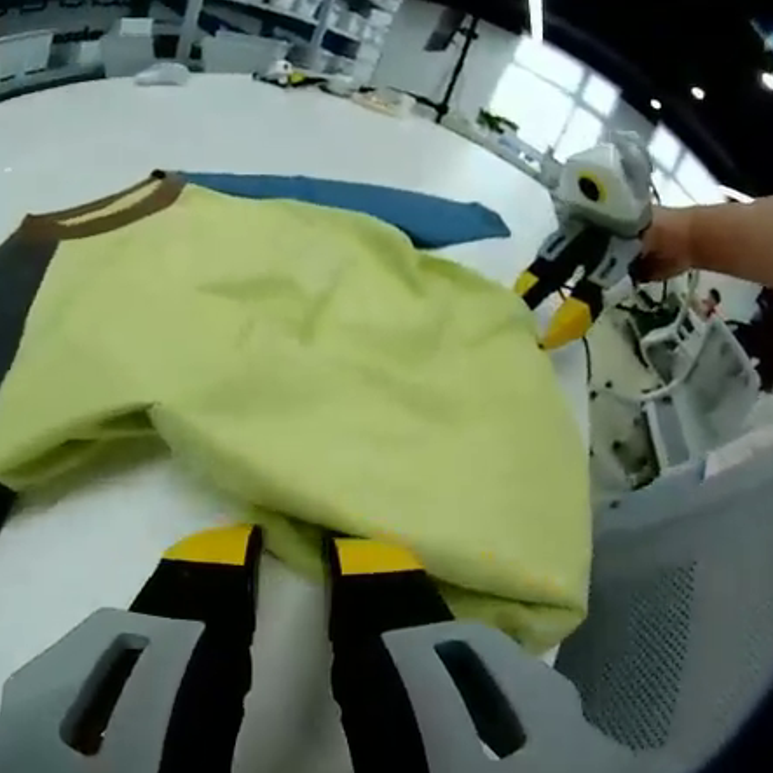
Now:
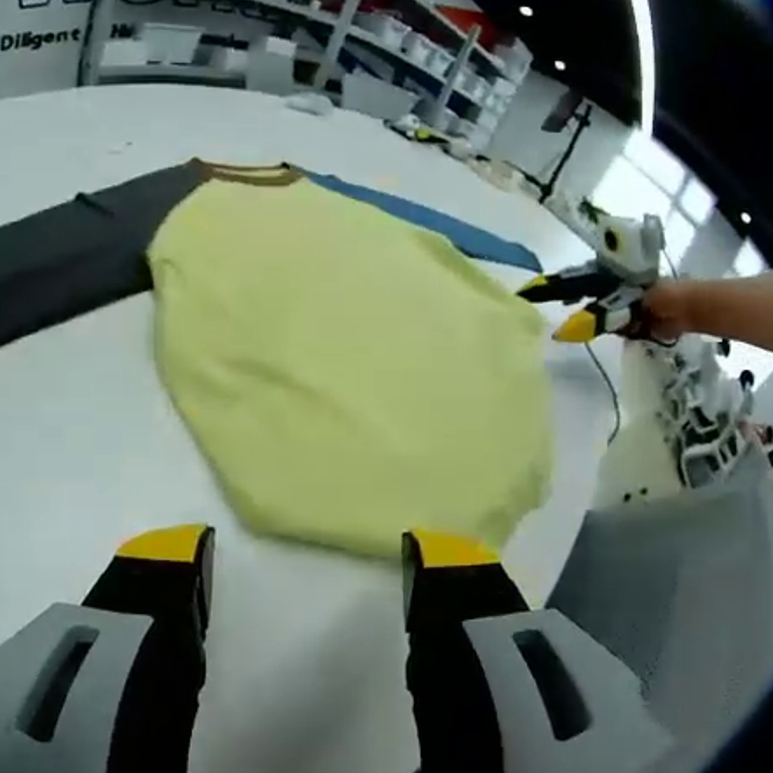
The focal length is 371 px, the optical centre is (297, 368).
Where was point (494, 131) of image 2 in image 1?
[377, 62]
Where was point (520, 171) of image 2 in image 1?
[410, 95]
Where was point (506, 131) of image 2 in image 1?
[388, 58]
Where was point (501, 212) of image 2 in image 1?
[398, 141]
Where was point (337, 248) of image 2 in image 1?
[176, 262]
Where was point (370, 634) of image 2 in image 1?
out of view
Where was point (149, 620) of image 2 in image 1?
on the gripper
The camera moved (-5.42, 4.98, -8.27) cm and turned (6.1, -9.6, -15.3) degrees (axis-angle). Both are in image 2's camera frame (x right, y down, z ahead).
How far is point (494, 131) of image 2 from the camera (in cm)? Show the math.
In image 1: (377, 62)
Lens distortion: too large to triangulate
Depth by eye ≈ 387.3 cm
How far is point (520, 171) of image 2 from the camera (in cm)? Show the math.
In image 1: (410, 95)
Lens distortion: too large to triangulate
Depth by eye ≈ 149.0 cm
